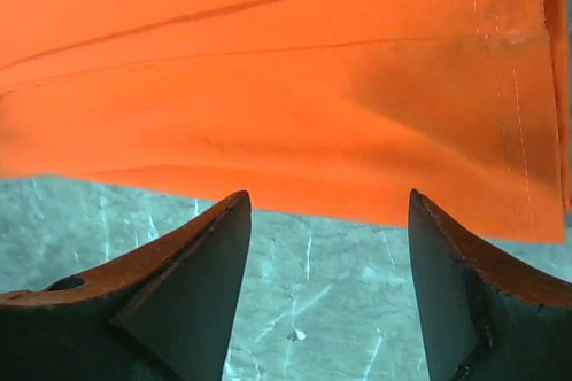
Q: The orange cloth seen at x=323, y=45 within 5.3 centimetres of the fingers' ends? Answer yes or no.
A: no
